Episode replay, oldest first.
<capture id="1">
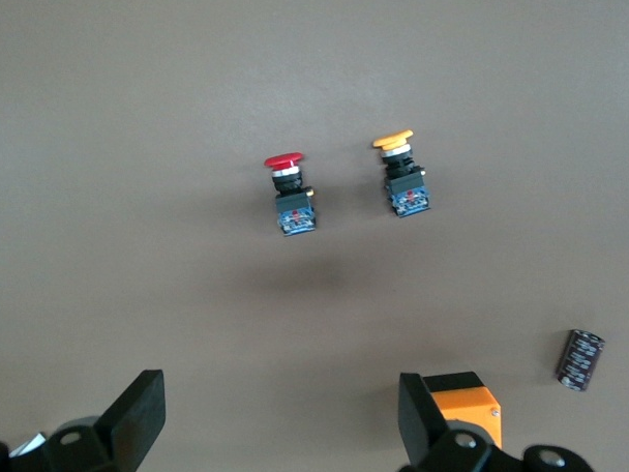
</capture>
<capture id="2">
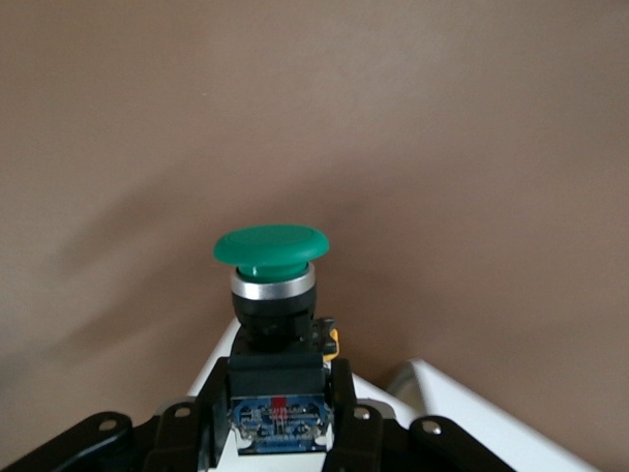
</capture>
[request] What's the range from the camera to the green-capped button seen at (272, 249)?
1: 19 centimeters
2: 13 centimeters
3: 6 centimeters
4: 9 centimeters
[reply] 2
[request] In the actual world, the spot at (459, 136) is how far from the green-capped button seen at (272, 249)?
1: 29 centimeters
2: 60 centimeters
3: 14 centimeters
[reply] 1
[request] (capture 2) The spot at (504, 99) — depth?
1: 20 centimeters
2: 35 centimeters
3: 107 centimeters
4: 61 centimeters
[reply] 2
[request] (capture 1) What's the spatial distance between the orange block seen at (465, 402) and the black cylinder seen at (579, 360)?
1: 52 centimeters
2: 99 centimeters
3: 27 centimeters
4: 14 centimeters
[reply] 4
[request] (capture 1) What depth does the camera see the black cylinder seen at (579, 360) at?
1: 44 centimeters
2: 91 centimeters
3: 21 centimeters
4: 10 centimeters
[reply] 1
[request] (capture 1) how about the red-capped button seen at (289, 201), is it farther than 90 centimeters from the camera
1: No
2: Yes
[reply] 1
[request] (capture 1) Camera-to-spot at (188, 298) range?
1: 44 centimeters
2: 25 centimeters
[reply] 1
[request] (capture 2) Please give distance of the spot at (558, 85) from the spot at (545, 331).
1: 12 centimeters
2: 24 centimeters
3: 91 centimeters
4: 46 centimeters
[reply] 2
